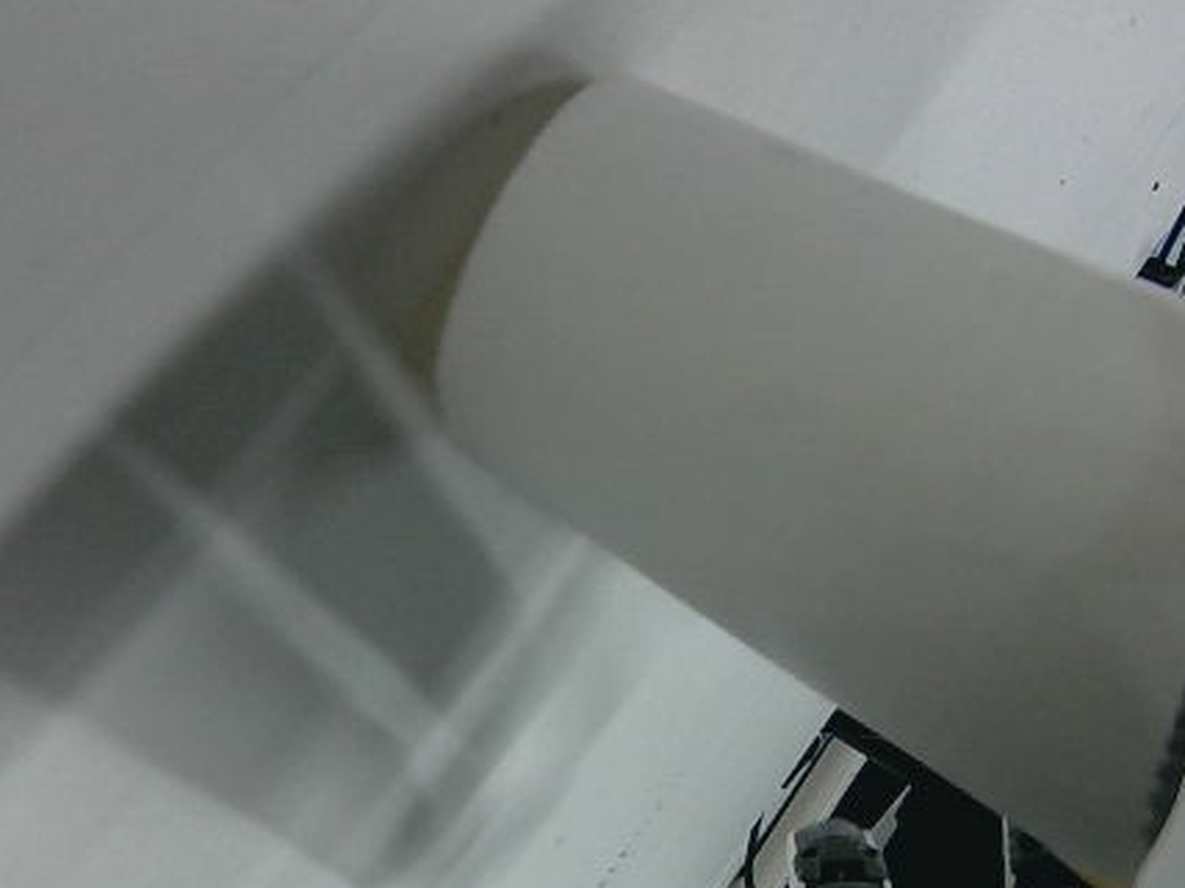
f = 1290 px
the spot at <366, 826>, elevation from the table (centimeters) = 0.0
